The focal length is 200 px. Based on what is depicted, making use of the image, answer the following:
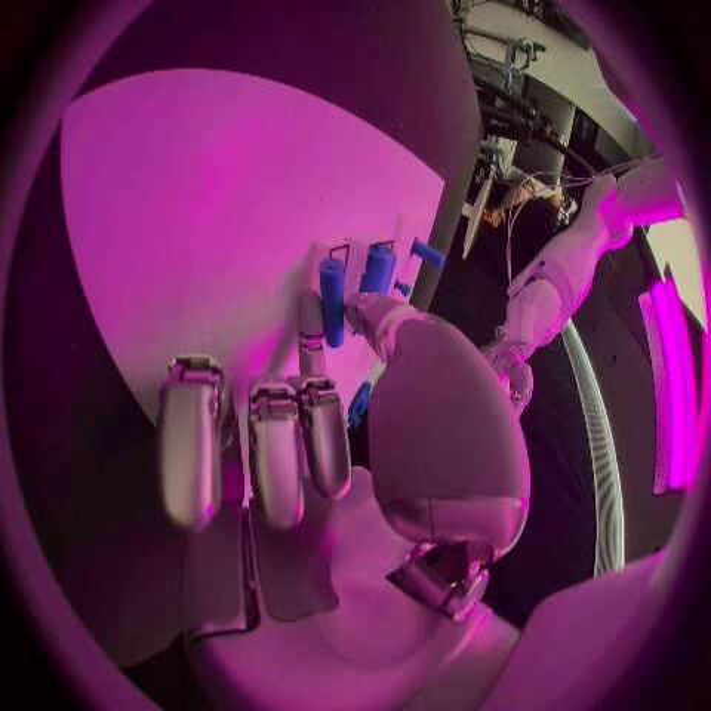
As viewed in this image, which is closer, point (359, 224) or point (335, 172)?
point (335, 172)

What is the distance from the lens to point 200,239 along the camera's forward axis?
0.061 m

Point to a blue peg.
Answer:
(332,296)

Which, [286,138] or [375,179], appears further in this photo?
[375,179]

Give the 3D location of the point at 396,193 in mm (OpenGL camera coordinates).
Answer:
(43, 123, -165)

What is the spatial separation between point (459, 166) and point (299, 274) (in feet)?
1.368

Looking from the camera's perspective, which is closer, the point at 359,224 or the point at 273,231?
the point at 273,231

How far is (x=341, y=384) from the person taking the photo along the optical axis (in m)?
0.259

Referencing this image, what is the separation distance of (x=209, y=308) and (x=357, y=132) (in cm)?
12.0

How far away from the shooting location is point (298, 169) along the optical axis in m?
0.082

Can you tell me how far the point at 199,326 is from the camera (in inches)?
2.98

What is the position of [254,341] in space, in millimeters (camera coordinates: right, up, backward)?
(-56, 6, -108)

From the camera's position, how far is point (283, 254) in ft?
0.329

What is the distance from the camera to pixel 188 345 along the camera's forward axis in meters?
0.074

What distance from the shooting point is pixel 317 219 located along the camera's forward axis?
10.9 centimetres

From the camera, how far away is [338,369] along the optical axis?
0.230m

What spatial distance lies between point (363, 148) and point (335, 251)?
0.206 ft
